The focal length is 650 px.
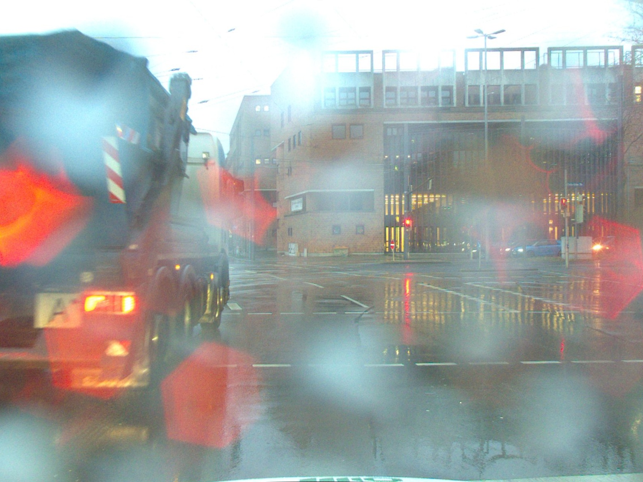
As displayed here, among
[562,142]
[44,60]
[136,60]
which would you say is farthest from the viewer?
[562,142]

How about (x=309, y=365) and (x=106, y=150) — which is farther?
(x=309, y=365)

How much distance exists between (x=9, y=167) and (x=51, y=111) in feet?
2.29

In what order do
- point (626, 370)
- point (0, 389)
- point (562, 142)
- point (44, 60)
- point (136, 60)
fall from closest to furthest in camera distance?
point (0, 389) → point (44, 60) → point (136, 60) → point (626, 370) → point (562, 142)

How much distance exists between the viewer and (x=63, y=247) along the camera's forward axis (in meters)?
5.51

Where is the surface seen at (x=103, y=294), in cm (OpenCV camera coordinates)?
(-176, 41, 521)

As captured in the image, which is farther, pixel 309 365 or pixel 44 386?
pixel 309 365

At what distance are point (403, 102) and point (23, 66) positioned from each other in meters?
63.1

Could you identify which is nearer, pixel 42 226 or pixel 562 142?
pixel 42 226

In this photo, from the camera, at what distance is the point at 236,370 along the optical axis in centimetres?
763

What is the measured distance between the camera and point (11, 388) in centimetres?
506

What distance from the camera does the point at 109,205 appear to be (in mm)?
6118

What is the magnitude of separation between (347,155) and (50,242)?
201 ft

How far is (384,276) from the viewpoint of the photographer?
27208 millimetres

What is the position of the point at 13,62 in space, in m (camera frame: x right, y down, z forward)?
(-2.73, -1.51, 5.73)

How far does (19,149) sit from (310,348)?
15.7 ft

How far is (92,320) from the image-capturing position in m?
5.15

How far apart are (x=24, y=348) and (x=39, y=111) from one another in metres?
2.06

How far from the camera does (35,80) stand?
5648mm

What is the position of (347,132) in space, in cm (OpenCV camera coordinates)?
(264, -1062, 6662)

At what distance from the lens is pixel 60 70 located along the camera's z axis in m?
5.74

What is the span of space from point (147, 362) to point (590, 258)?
140ft

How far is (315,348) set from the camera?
922cm
